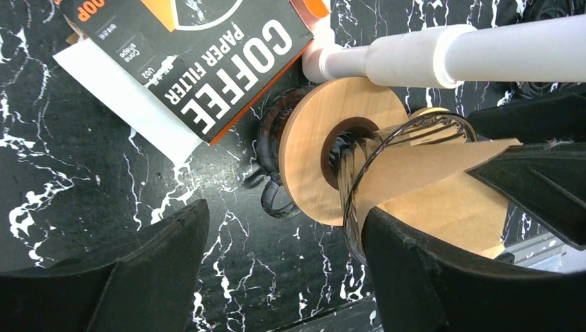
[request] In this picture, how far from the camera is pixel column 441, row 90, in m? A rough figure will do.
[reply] approx. 0.40 m
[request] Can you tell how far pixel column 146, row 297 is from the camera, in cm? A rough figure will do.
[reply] approx. 8 cm
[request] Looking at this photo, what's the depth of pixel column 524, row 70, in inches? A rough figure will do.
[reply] approx. 5 in
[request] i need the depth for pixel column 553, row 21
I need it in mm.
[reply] approx. 123 mm
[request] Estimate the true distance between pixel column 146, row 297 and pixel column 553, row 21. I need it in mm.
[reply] approx. 184 mm
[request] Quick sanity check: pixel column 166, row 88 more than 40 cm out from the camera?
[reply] no
